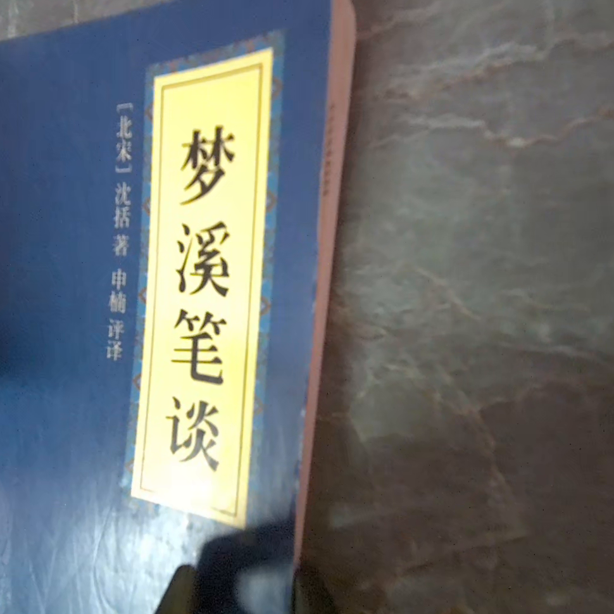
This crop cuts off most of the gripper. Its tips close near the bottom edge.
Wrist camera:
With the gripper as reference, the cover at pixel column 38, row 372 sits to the left.
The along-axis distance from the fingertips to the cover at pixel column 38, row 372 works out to 0.034 meters.
